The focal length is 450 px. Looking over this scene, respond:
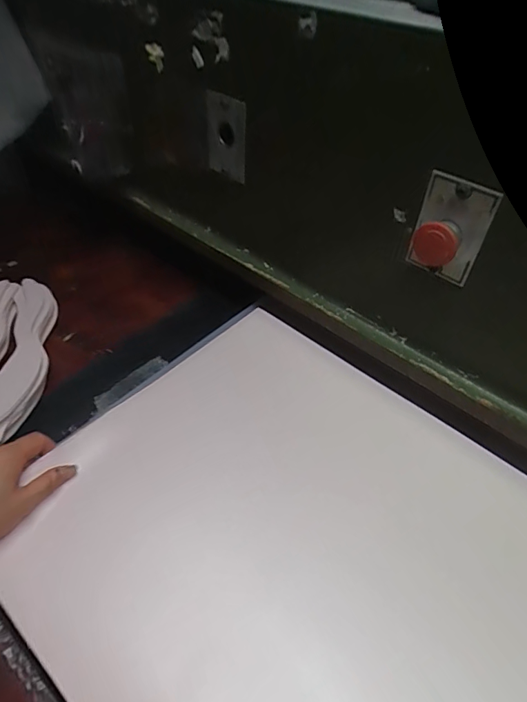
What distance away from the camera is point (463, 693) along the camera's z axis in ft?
1.278

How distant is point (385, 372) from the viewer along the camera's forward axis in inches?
20.43

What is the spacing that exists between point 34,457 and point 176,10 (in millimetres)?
485

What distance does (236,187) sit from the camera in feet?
1.851

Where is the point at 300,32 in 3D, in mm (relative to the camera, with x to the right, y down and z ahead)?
(32, -277, 393)

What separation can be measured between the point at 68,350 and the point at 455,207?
49.3 centimetres

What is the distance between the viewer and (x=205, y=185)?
1.902ft

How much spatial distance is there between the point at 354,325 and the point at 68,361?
1.208 ft

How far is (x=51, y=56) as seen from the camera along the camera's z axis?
1.720 feet

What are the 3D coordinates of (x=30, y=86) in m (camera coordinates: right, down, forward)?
(-0.284, -0.323, 0.552)

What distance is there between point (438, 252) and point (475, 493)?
0.262 m

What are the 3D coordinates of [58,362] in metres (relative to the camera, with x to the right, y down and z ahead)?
(-0.267, 0.015, 0.591)

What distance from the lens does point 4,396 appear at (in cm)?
49.1

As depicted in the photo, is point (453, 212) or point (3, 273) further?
point (3, 273)

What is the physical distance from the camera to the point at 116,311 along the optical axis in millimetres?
659

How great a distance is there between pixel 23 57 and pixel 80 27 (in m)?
0.070

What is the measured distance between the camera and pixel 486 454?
1.572 feet

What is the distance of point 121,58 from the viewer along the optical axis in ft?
1.961

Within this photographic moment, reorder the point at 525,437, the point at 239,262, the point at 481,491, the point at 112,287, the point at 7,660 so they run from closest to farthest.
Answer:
1. the point at 7,660
2. the point at 525,437
3. the point at 481,491
4. the point at 239,262
5. the point at 112,287

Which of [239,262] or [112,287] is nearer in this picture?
[239,262]

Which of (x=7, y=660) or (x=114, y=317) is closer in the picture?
(x=7, y=660)

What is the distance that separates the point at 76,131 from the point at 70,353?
1.035 feet

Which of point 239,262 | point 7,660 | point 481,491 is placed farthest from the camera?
point 239,262
